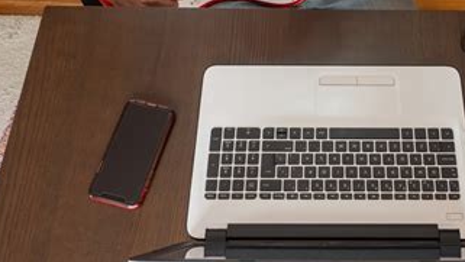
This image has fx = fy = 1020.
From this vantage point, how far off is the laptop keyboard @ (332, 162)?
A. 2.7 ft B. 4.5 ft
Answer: B
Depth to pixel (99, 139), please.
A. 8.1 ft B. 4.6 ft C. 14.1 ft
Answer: B
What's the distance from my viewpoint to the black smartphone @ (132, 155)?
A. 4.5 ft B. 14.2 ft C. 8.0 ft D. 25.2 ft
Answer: A
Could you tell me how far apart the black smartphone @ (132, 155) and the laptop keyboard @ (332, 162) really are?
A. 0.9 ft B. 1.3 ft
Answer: A
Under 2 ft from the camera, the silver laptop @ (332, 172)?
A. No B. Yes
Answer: A
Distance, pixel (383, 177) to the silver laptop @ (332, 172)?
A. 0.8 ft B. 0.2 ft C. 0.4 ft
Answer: B
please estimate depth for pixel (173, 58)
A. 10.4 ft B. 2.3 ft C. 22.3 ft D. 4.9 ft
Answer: D
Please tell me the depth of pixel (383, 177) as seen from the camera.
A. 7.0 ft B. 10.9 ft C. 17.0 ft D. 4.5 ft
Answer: D
